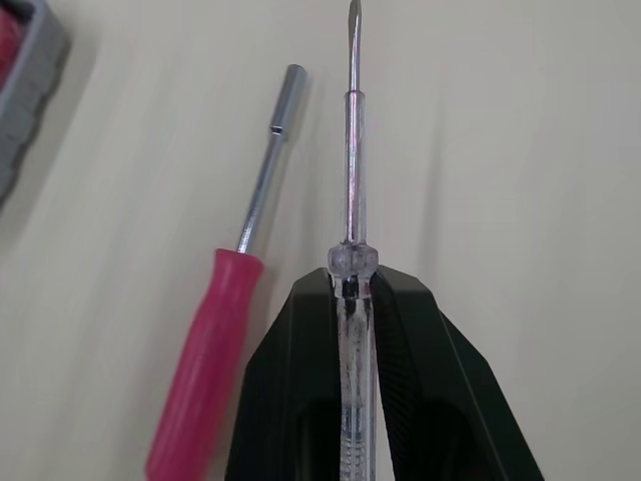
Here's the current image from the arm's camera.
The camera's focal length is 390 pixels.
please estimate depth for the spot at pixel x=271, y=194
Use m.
Maybe 0.164 m.
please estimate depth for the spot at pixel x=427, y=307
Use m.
Maybe 0.073 m.
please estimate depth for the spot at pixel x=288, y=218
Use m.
Maybe 0.162 m.
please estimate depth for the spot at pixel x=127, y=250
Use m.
Maybe 0.161 m.
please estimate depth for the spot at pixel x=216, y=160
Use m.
Maybe 0.168 m.
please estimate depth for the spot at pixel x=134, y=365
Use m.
Maybe 0.152 m.
